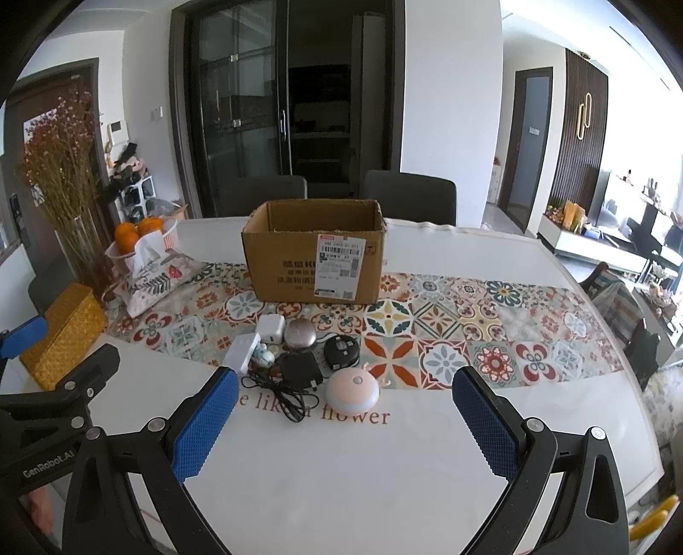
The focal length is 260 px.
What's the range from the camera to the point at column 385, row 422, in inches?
12.2in

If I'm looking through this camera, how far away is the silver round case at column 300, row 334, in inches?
15.5in

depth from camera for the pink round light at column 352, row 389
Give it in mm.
315mm

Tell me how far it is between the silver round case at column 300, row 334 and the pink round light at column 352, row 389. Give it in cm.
12.4cm

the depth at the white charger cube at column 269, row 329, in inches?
15.8in

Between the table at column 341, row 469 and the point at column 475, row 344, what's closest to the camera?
the table at column 341, row 469

